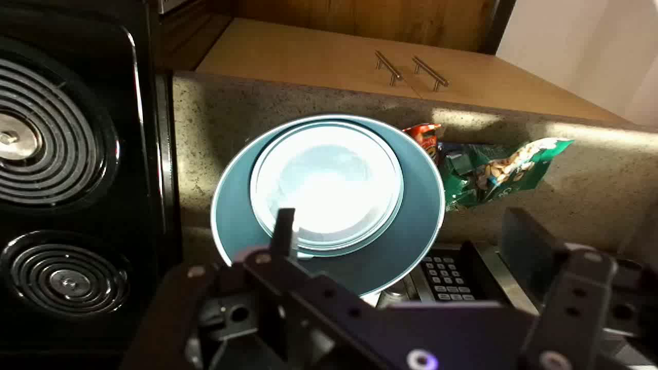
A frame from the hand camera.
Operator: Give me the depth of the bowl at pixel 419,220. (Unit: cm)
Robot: About 53.5 cm.
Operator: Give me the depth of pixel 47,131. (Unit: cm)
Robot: About 44.4 cm.
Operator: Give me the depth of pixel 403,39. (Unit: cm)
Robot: About 131.0 cm.
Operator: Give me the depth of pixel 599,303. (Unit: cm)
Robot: About 8.6 cm.
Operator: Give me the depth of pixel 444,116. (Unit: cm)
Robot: About 55.9 cm.
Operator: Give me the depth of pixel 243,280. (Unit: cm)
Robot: About 11.1 cm.
